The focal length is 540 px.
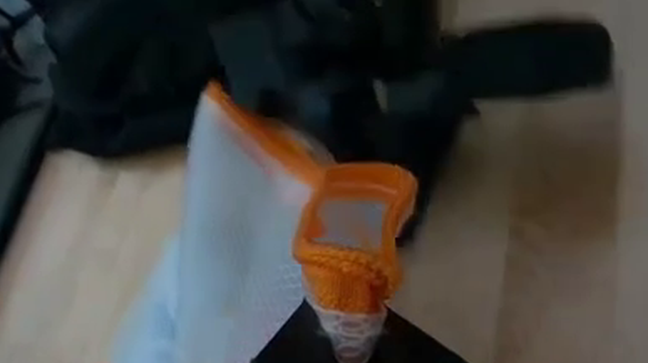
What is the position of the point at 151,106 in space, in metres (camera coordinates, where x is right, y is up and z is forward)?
(-0.151, 0.065, 0.467)

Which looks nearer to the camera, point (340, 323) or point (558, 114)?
point (340, 323)

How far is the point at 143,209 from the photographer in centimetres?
43.8

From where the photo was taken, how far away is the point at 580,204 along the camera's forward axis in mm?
244

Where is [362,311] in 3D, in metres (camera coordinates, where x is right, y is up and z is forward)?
(0.006, -0.020, 0.084)

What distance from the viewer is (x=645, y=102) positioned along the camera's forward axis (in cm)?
25.0

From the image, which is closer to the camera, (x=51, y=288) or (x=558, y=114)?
(x=558, y=114)

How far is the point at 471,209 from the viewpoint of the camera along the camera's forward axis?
0.892ft

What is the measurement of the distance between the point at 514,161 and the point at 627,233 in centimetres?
6.1

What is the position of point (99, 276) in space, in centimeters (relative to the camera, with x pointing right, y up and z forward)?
(-18.7, -7.9, 43.2)

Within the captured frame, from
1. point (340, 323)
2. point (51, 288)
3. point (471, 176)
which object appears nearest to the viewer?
point (340, 323)

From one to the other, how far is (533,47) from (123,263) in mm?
343

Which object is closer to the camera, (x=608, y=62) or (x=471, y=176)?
(x=608, y=62)

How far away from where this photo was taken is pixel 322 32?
211 millimetres

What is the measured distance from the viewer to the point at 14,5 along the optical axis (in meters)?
3.28

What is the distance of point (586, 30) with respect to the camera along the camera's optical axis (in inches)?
8.30

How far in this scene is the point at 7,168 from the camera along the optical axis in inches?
120.79

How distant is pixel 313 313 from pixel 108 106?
45.9 centimetres

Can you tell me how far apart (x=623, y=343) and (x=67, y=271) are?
0.43m

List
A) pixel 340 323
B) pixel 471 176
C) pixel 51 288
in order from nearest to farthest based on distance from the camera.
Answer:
pixel 340 323
pixel 471 176
pixel 51 288

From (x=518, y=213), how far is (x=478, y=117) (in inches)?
2.41

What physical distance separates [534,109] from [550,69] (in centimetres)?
8.5

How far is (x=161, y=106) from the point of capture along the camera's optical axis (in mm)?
462
